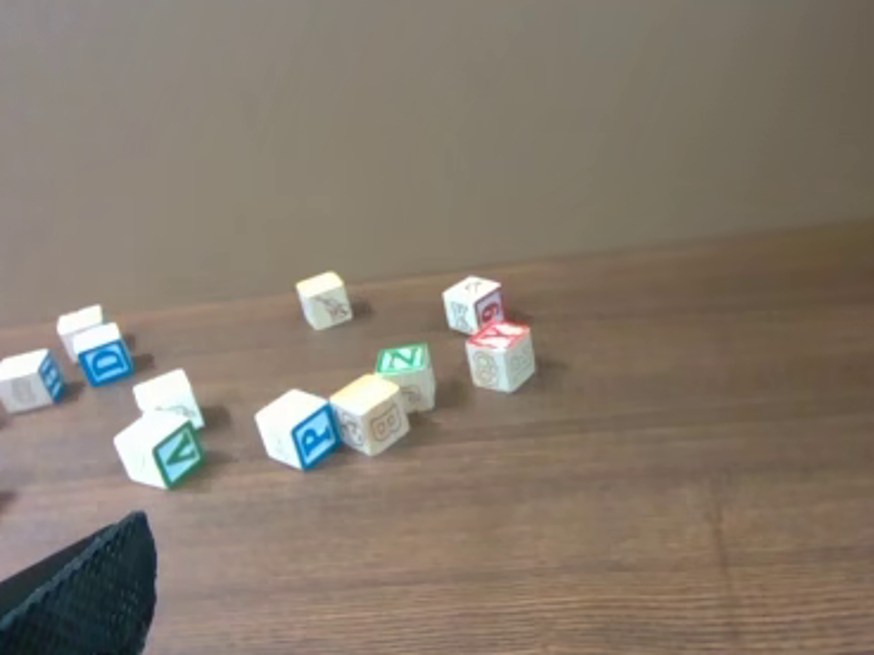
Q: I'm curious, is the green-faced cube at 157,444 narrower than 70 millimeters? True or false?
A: true
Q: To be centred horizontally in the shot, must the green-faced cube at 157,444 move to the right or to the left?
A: right
